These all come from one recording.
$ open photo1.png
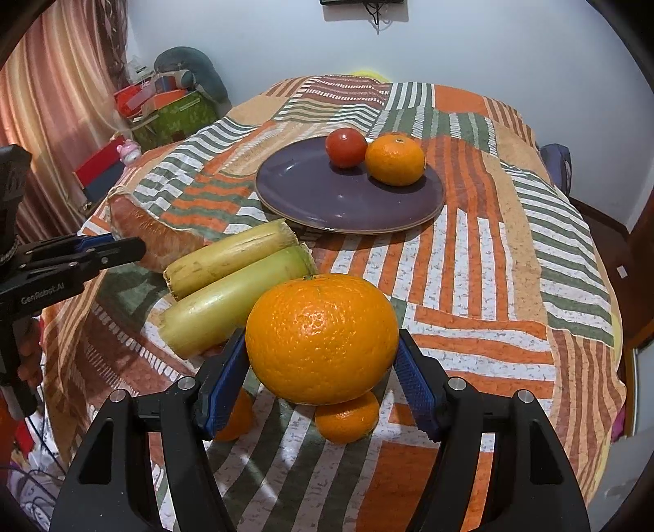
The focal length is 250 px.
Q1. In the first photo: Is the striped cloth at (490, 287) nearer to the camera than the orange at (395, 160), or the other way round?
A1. The striped cloth.

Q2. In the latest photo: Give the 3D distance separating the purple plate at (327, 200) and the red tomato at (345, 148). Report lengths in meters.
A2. ~0.068 metres.

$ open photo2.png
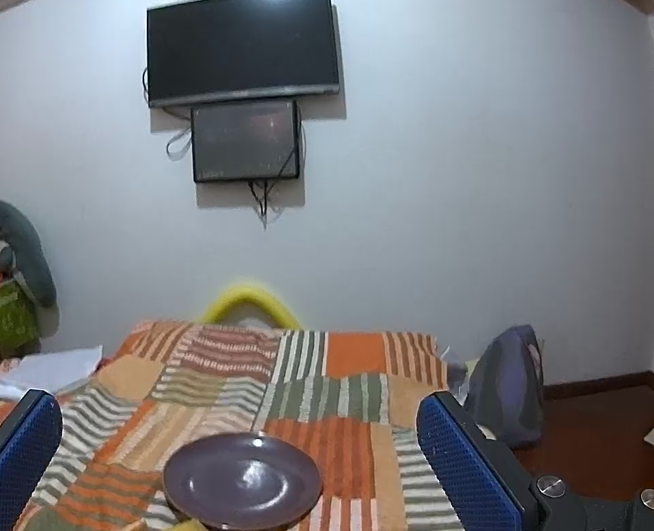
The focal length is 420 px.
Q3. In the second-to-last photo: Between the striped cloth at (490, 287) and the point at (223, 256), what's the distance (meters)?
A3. ~0.205 metres.

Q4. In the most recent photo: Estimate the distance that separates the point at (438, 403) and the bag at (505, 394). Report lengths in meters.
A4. ~1.521 metres.

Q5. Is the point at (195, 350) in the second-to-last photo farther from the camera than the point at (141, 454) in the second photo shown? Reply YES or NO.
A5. NO.

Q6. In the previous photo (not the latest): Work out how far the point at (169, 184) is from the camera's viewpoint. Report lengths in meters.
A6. ~0.293 metres.

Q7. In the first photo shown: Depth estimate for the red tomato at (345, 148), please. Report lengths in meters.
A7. ~0.247 metres.

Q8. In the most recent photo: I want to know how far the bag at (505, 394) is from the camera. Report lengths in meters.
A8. ~1.419 metres.

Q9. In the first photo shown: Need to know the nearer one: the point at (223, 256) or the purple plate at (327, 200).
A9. The point at (223, 256).

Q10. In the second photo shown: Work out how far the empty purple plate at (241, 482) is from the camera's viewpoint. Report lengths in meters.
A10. ~0.471 metres.

